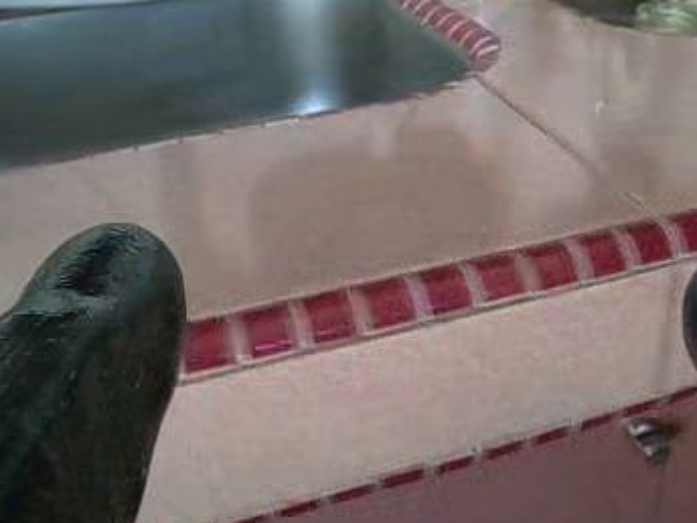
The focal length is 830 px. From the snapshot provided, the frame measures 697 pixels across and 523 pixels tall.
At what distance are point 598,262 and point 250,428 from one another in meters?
0.130

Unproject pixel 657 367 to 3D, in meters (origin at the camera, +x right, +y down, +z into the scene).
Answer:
(0.118, 0.041, 0.306)

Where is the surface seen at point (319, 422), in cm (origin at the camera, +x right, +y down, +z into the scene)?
(-1.0, 5.4, 27.4)

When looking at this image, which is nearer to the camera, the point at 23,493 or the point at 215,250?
the point at 23,493

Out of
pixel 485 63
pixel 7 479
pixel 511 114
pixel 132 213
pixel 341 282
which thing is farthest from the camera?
pixel 485 63

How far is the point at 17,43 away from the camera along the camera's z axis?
2.080 feet

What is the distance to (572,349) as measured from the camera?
28.8 cm

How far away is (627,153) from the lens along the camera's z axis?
333 millimetres

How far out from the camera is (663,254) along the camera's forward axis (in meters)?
0.278

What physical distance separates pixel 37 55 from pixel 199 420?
48.1cm

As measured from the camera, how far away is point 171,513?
279 millimetres

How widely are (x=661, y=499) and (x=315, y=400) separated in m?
0.288

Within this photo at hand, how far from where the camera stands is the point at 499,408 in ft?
0.964

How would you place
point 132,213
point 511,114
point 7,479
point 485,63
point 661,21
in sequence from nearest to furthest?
1. point 7,479
2. point 132,213
3. point 511,114
4. point 485,63
5. point 661,21

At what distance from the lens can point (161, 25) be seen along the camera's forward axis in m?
0.658

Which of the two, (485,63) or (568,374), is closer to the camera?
(568,374)

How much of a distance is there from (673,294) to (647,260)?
2.1 cm

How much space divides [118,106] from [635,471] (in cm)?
49.0

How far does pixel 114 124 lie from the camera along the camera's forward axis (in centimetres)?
68.8

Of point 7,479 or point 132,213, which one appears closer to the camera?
point 7,479

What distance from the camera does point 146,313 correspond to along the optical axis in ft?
0.294

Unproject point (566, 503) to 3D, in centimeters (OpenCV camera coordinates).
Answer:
(11.7, 13.0, 43.7)
